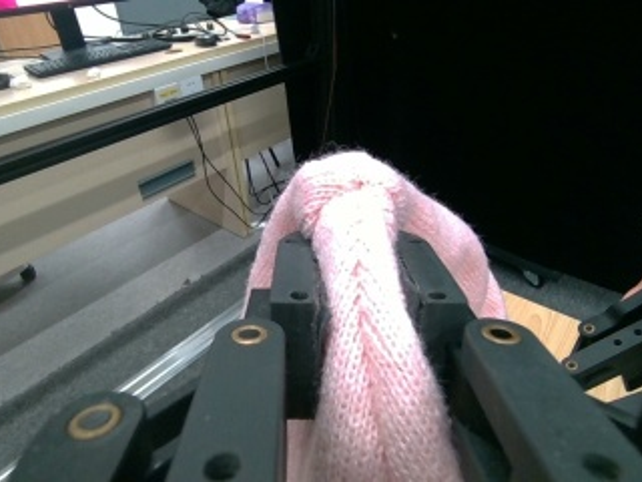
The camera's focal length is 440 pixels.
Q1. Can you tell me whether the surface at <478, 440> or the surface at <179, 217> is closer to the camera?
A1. The surface at <478, 440>

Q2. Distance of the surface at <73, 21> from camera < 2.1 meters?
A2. Yes

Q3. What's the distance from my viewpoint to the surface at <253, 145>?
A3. Roughly 1.67 meters

